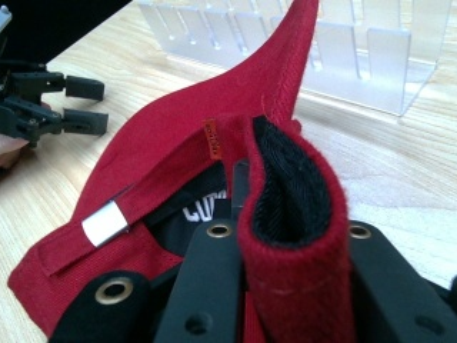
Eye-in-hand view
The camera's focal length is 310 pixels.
How far away does the silver strap buckle near <106, 222> sit from the point where this was shot? (Unit: m) Number only. Answer: 0.214
Not the length, the width: how wide is the silver strap buckle near <106, 222>? (Unit: m) Number only. Answer: 0.029
